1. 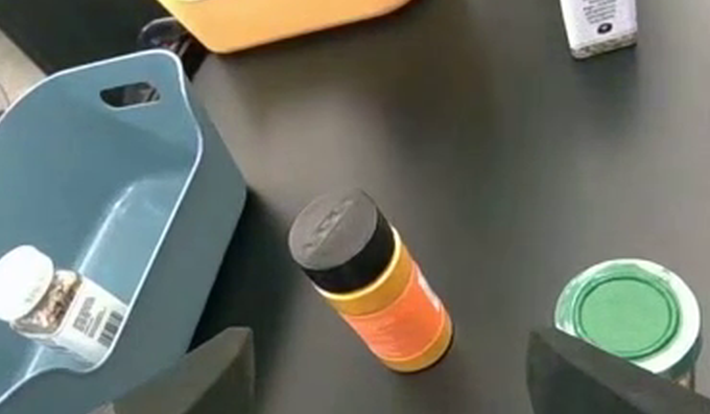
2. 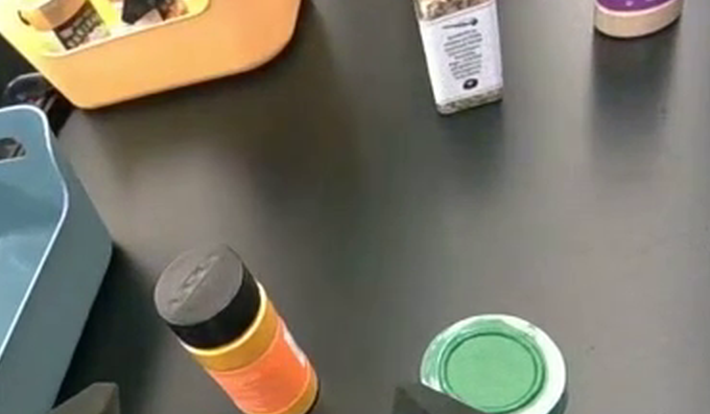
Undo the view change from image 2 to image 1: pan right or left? right
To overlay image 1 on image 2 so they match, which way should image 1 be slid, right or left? left
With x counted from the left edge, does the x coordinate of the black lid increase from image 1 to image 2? no
